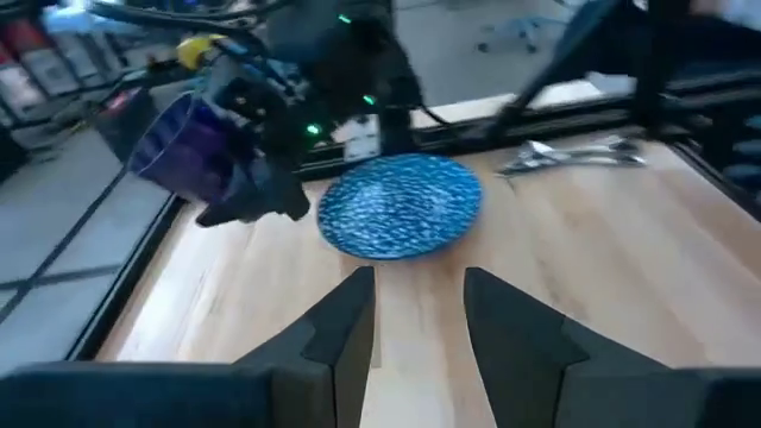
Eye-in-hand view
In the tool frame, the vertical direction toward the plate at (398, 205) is down.
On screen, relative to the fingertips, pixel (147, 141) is higher.
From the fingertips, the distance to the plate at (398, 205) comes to 404 mm.
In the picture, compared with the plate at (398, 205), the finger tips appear lower.
